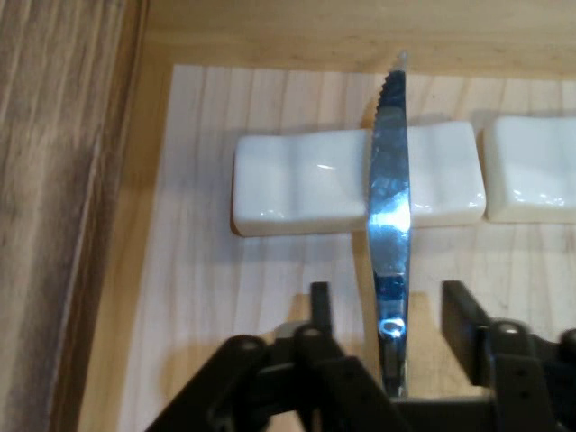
What is the direct line distance between the spot at 314,49 and the table knife at 388,225? Give it in centimetres.
8.9
Determine the distance from the spot at 312,162 to the spot at 65,338. Give it in centimetres.
13.4
What's the depth of the table knife at 388,225 in this frame? Give it in centimetres.
22.9
Let me check the distance from the spot at 210,151 to the spot at 333,169. Give it in centimetres.
6.7
How far are the spot at 288,16 and the spot at 486,157 from each other? Give it in centimetres.
10.6
Which lies at a shorter distance from the camera: the spot at 288,16 or the spot at 65,338?
spot at 65,338
I want to know how far the spot at 210,151 is from the camera. Give it in centimetres.
27.1
